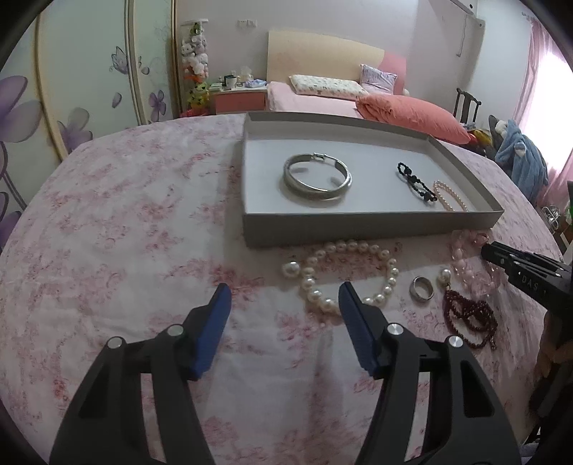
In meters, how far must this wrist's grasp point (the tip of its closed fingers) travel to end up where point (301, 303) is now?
0.016

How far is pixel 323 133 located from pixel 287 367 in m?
0.294

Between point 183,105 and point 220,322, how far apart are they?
2315 millimetres

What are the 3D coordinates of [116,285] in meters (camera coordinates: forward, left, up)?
(0.128, 0.129, -0.040)

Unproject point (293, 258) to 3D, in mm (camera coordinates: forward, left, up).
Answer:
(159, -6, -18)

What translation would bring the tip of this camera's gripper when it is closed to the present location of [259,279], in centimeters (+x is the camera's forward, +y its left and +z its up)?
(1.5, 1.7, 0.4)

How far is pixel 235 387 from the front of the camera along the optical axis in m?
0.098

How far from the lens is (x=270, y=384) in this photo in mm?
102

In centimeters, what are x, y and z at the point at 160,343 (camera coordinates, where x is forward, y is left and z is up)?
(6.0, 4.3, -3.8)

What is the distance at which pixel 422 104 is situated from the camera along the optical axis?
1.033 m

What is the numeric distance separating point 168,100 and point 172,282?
80.92 inches

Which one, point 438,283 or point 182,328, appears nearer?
point 182,328

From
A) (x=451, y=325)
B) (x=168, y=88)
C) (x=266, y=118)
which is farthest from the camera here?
(x=168, y=88)

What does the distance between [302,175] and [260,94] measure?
5.814 ft

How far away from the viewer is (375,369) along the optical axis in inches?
2.38

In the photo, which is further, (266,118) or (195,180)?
(266,118)

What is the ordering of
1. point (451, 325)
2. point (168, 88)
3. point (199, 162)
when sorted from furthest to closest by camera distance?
1. point (168, 88)
2. point (199, 162)
3. point (451, 325)

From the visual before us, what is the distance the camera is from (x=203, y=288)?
138 millimetres

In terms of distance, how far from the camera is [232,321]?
125mm

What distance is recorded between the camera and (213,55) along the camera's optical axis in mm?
1476

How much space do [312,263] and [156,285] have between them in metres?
0.114

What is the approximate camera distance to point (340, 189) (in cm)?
20.2

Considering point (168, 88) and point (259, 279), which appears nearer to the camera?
point (259, 279)

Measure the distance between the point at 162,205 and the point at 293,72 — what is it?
2117 millimetres

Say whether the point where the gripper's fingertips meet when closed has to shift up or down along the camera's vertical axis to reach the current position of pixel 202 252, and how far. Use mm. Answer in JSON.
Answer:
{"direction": "up", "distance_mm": 21}

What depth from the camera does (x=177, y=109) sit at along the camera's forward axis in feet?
5.584

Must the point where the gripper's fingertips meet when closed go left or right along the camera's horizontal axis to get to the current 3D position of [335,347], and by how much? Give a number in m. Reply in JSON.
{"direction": "right", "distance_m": 0.031}
